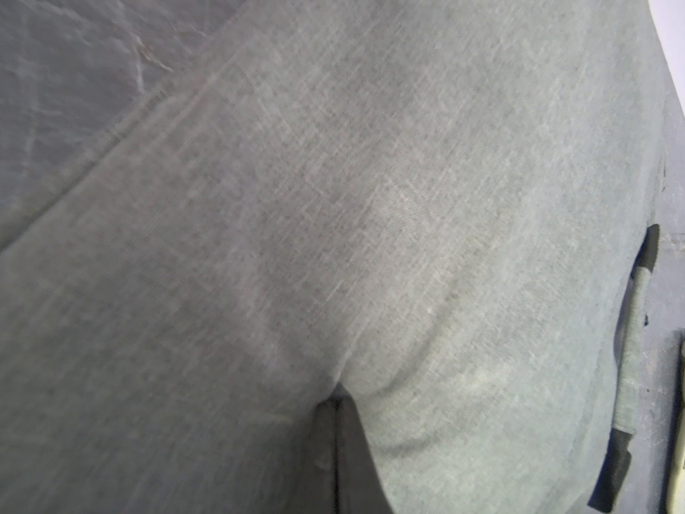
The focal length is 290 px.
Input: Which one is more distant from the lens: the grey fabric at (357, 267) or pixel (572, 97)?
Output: pixel (572, 97)
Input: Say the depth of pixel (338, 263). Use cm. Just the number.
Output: 9.0
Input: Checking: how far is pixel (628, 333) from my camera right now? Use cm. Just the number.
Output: 24.3
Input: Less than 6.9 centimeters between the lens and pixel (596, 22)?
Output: nope
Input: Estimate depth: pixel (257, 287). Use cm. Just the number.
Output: 7.9
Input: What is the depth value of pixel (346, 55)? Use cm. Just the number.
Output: 8.3
